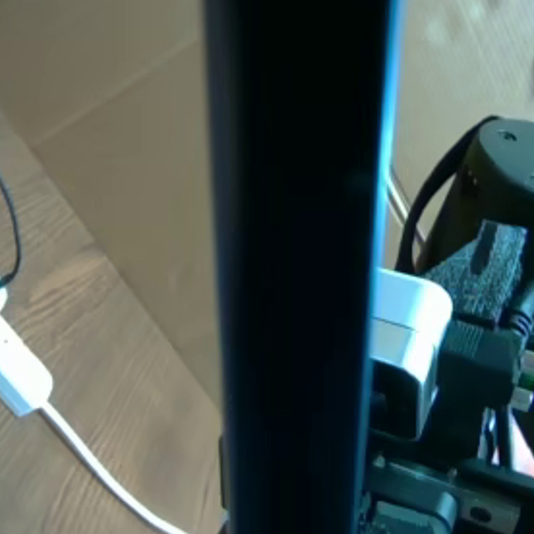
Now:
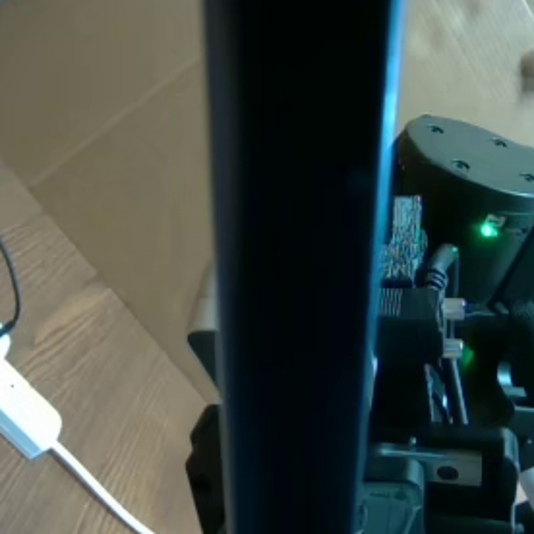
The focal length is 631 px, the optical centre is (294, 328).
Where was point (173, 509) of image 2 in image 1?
[158, 480]
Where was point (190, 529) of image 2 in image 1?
[175, 500]
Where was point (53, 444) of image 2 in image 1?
[43, 404]
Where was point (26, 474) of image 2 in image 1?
[14, 432]
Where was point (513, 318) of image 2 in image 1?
moved
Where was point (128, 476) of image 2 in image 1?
[115, 444]
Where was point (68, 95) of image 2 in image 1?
[78, 56]
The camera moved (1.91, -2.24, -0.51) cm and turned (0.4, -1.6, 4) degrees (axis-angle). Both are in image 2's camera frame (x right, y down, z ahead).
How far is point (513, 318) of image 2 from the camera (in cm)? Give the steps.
In image 1: it moved, so can't triangulate
Depth ≈ 25.9 cm
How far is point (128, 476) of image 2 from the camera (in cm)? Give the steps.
In image 1: (115, 444)
Lens distortion: small
Corrected for the turn = (115, 444) rotated by (-0.4, 1.6, -4) degrees = (142, 459)
Parallax in y = 459 - 476 = -17 px
Pixels from centre = 459 - 328 = 131 px
Depth = (focal length · move down - pixels from centre · move ahead) / parallax = (631 · (-2.24) - 131 · (-0.51)) / (-17) = (-1413.44 - (-66.81)) / (-17) = -1346.63 / (-17) = 79.2 cm
